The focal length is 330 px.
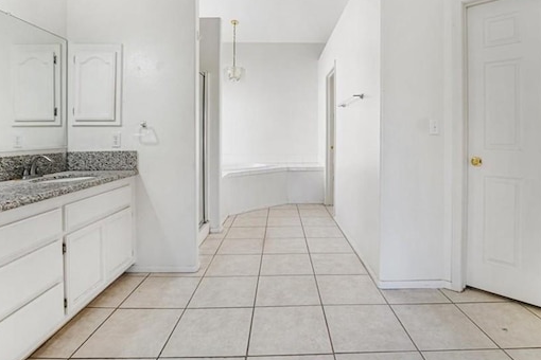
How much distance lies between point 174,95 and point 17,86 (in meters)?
0.96

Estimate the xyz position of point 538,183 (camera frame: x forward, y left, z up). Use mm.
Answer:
(1969, -1666, -23)

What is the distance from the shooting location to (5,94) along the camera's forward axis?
7.05 ft

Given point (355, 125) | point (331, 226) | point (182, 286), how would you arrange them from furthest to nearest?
point (331, 226)
point (355, 125)
point (182, 286)

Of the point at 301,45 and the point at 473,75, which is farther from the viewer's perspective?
the point at 301,45

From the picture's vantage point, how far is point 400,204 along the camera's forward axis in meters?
2.34

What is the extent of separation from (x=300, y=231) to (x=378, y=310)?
1848 mm

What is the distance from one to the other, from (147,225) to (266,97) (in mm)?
3706

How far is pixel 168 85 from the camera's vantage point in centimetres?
263

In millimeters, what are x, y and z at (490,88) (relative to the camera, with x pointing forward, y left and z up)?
(2128, -1481, 617)

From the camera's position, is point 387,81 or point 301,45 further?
point 301,45

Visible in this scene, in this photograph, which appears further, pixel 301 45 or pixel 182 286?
pixel 301 45

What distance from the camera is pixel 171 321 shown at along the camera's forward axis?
6.65 ft

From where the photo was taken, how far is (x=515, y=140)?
205cm

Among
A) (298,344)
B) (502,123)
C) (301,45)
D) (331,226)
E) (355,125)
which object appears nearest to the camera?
(298,344)

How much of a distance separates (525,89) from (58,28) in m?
3.29

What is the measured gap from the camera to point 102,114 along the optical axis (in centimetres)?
265

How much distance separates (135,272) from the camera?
9.06 feet

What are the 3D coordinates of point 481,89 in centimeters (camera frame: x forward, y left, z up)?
(217, -144, 62)

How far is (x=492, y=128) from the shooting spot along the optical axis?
2.14 meters

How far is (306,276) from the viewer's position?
2.60 meters

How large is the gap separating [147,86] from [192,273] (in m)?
1.52

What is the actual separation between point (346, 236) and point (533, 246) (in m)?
1.77
